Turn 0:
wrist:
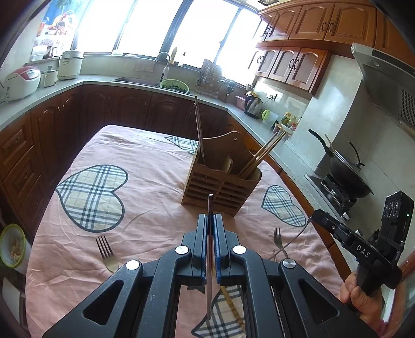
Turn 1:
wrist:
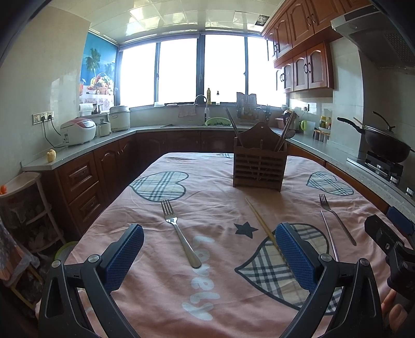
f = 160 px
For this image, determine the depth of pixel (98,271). 2.1 in
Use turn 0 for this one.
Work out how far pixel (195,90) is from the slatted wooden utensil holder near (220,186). 74.1 in
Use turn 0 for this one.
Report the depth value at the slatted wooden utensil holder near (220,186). 14.0 in
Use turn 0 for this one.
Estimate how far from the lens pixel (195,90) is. 72.9 in
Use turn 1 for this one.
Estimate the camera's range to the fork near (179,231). 11.2 in
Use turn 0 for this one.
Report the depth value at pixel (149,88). 47.8 in
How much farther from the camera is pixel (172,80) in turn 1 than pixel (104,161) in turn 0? 70.1 in
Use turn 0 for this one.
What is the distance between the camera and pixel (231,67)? 80.2 in
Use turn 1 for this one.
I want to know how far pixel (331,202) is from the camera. 14.4 in
